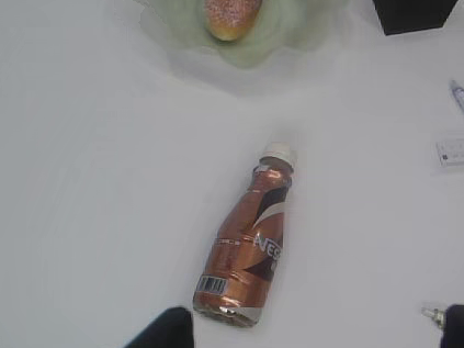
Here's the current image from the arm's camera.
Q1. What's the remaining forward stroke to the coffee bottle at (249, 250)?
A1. 29.4 centimeters

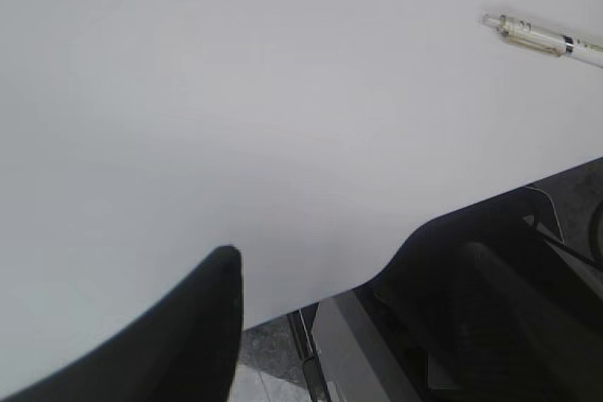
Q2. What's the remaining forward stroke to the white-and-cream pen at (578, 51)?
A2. 25.1 centimeters

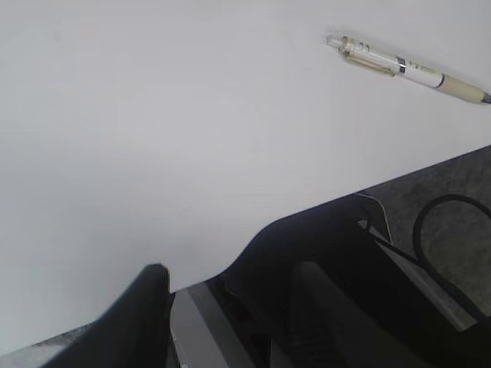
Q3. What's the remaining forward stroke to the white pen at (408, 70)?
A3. 25.7 centimeters

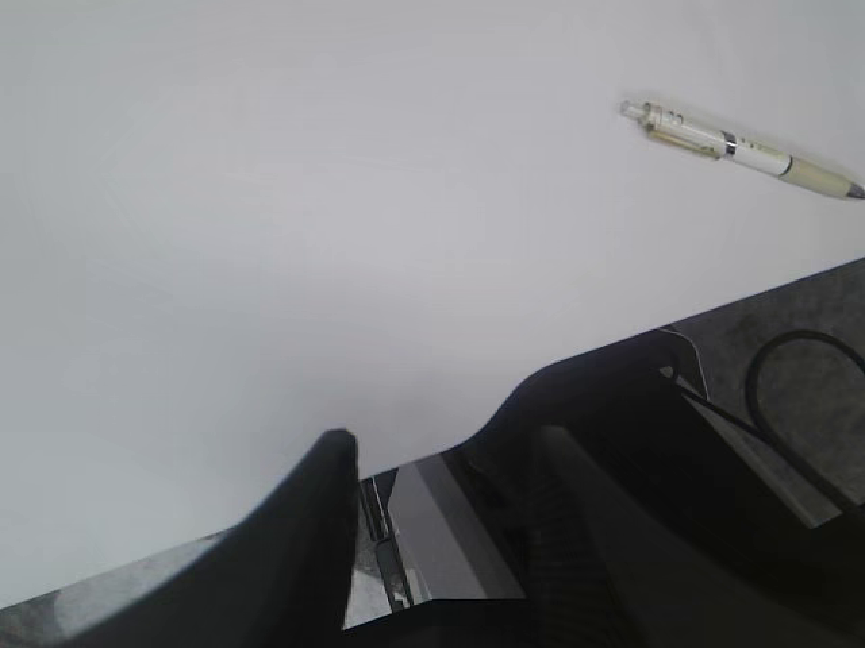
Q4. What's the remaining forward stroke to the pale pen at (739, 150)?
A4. 25.1 centimeters

